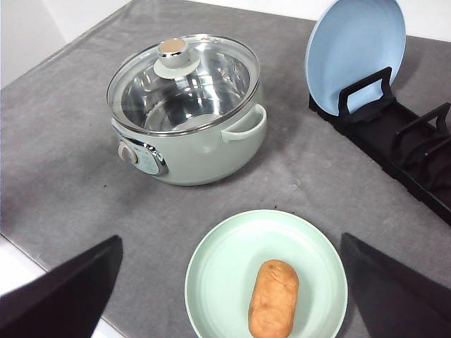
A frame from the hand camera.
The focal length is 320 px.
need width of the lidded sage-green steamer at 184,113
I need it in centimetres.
21.4cm
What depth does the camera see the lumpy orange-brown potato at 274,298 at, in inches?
14.1in
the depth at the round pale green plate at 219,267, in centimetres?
43.3cm
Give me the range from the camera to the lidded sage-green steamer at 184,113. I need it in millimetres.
582mm
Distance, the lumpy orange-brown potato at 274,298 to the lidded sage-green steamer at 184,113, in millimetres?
358mm
